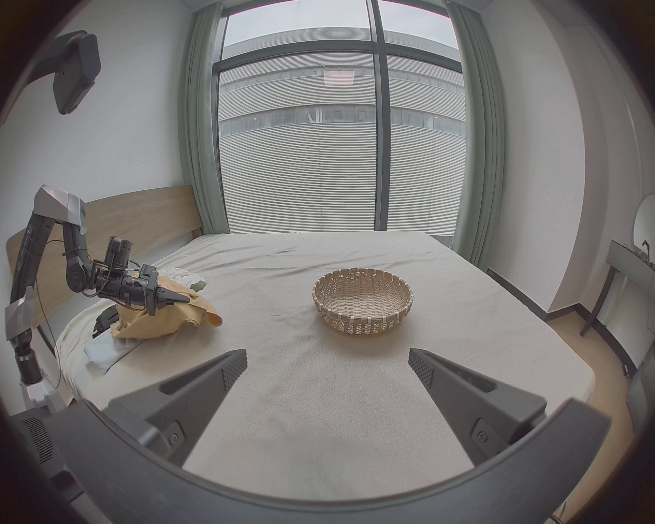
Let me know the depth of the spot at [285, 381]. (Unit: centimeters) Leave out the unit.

31.1

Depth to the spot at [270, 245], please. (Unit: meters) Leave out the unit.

1.095

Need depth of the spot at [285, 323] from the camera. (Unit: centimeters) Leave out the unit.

47.1

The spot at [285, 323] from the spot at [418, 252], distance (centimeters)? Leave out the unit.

80.5

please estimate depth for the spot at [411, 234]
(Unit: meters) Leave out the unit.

1.286

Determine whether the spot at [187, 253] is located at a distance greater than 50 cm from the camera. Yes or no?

Yes.

